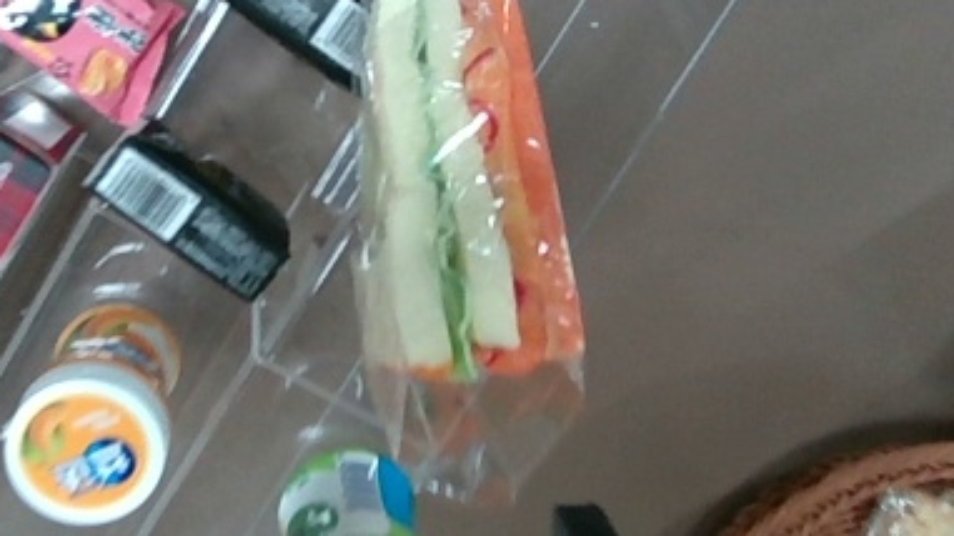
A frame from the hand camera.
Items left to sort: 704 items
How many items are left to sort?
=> There are 704 items left to sort.
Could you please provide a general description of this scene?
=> A sandwich in clear plastic wrapping is seen close to the camera, above a brown surface. To the left, clear plastic trays or dividers hold small packaged goods, including black packages with barcodes, a pink packet and a round container with an orange and white top. Part of a brown woven basket is visible in the lower right corner.
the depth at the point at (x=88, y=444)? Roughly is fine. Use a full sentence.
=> Relative to the camera, the point at (x=88, y=444) sits at a depth of 33 cm.
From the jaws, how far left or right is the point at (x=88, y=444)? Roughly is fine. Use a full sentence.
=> I need to move sideways to line up with the point at (x=88, y=444), and the move is 8 cm to the left.
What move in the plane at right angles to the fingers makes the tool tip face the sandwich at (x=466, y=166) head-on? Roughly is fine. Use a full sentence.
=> In the wrist camera view, aligning the jaws with the sandwich at (x=466, y=166) takes a move of 4 cm to the right and 4 cm up.
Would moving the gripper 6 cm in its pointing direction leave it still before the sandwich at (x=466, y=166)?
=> yep
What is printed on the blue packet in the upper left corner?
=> The packet there is pink, not blue.
